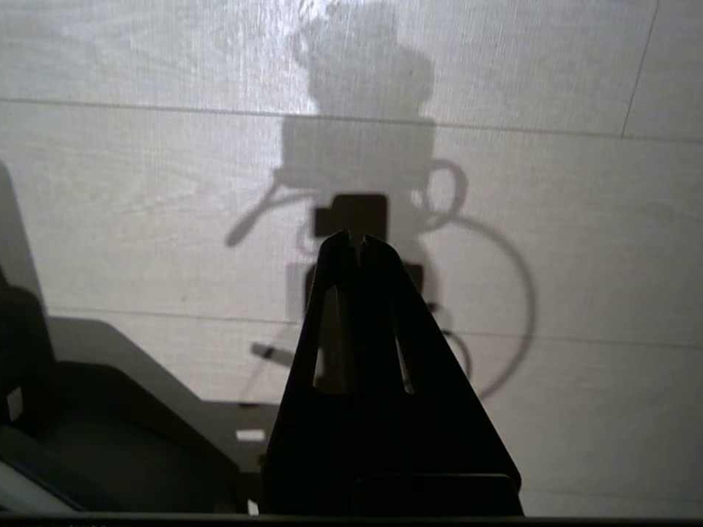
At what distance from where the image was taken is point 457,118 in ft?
1.316

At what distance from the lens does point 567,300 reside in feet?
1.529

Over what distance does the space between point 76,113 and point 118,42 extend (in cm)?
7.0

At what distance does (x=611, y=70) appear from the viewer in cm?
39.5

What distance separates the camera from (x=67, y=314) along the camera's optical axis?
1.467 feet

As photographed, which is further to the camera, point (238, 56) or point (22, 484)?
point (238, 56)

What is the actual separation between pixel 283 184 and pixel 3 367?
29.5 centimetres

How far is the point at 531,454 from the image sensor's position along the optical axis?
53.3 centimetres

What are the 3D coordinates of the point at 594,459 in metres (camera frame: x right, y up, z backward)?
(0.270, -0.218, -0.539)

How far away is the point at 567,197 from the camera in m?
0.430

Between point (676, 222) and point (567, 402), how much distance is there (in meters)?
0.206

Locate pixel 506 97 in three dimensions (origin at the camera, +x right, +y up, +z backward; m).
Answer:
(0.127, 0.137, -0.398)

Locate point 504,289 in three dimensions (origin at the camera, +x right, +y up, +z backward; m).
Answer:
(0.145, -0.025, -0.459)

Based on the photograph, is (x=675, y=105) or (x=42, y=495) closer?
(x=42, y=495)

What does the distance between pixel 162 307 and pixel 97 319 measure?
6.9 centimetres

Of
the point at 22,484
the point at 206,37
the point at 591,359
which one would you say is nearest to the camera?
the point at 22,484

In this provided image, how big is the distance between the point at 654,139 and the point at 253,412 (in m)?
0.456

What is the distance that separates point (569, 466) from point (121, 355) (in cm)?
50.3

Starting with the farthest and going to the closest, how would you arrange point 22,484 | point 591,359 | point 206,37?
point 591,359, point 206,37, point 22,484

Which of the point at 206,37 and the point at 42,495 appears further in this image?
the point at 206,37

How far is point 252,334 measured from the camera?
0.464 m

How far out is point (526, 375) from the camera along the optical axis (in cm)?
49.4

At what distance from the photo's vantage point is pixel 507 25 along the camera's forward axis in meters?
0.379
